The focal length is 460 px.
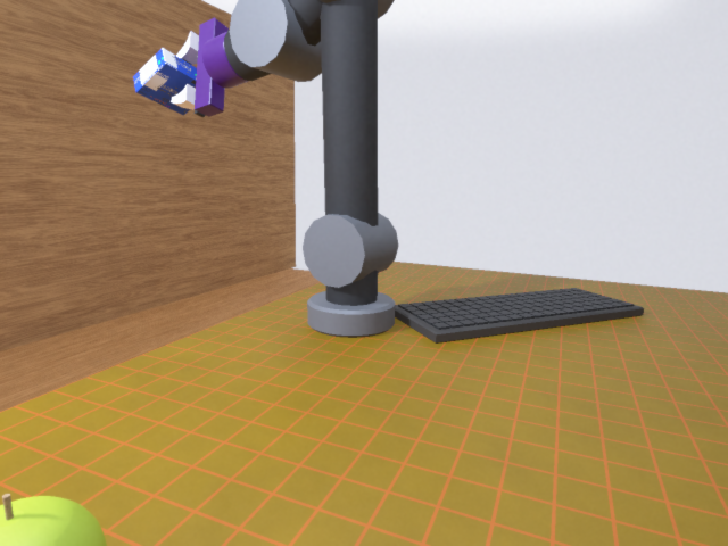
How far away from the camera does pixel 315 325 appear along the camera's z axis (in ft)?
1.912

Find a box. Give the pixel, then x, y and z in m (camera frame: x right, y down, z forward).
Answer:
(165, 79), at (-0.290, -0.284, 0.674)

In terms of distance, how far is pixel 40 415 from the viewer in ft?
1.222

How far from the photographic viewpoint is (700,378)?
472mm

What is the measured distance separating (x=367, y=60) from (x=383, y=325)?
1.041 ft

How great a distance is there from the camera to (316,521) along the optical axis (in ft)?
0.868

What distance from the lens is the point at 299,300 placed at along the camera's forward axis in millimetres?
733

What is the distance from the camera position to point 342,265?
55.6 centimetres

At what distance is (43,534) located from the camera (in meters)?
0.180

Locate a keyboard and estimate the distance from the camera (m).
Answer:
(511,313), 0.628 m

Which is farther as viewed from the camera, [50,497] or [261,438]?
[261,438]

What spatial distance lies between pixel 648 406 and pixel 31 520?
447 mm

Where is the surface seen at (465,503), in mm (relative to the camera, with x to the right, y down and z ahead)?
(62, 141, 282)

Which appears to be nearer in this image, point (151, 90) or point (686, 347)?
point (686, 347)

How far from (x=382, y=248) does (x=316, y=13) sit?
0.947 feet

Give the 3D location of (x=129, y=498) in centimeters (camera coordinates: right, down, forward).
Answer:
(-14.3, 13.7, 28.0)

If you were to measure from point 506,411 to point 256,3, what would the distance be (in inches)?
20.69

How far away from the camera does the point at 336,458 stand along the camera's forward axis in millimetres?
324

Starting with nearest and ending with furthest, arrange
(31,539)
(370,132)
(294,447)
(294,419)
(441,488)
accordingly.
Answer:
(31,539), (441,488), (294,447), (294,419), (370,132)
